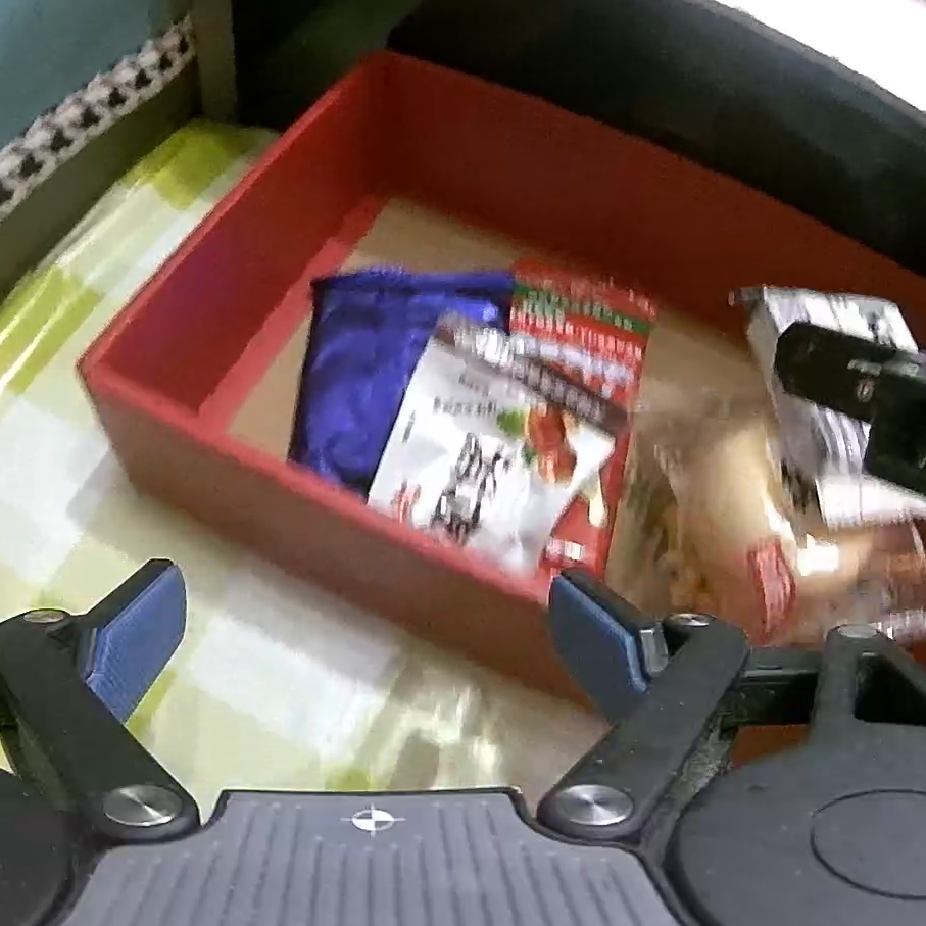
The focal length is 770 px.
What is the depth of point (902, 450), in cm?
10.1
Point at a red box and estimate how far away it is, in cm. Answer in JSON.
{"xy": [575, 191], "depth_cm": 29.3}
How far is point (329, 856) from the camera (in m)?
0.05
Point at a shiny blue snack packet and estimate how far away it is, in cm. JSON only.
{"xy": [376, 320], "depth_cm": 27.8}
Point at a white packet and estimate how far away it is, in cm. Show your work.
Pixel: (495, 439)
Opposite edges: (404, 403), (577, 489)
Size in the image = sqrt((577 - 404)^2 + (489 - 403)^2) = 193 px
Actual size ≈ 6.0 cm
Distance from the camera = focal length * actual size / size in the image = 770 * 6.0 / 193 = 23.9 cm
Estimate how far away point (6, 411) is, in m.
0.26
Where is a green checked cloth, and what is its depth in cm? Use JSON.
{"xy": [2, 504], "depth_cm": 24.6}
